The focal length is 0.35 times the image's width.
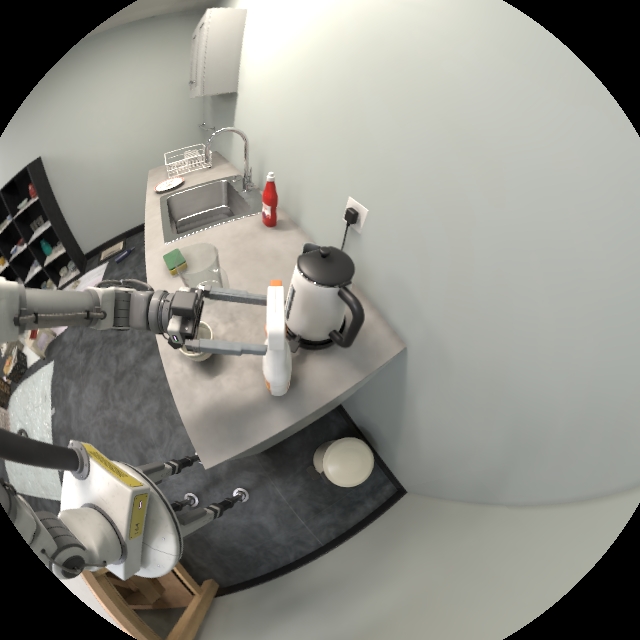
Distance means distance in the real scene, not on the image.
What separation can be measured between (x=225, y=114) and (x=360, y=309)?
1688 mm

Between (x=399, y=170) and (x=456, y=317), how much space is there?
13.98 inches

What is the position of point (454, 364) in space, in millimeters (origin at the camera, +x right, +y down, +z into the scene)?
(344, 114, 489)

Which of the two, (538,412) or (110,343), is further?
(110,343)

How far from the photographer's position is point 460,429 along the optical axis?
1.739 feet

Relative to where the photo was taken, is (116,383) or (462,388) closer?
(462,388)

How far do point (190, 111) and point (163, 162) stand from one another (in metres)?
0.641

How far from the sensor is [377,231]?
53.7cm

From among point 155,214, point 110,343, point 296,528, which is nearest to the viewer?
point 155,214

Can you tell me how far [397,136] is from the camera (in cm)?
34.5

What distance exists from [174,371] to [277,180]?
33.35 inches

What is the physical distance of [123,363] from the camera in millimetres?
1208

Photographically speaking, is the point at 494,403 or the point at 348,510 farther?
the point at 348,510

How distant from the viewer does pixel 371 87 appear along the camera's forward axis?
0.990 feet

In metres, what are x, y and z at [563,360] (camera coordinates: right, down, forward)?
(0.458, 0.076, 0.230)

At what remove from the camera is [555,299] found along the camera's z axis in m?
0.226

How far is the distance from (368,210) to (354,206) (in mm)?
53

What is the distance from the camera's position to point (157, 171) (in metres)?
1.119

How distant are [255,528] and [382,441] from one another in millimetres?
930

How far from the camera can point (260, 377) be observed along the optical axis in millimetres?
503

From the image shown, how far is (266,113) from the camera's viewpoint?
2.129ft

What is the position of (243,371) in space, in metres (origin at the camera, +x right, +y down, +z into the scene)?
(-0.184, 0.124, 0.503)

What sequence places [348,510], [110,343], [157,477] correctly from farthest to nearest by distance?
[110,343] > [348,510] > [157,477]
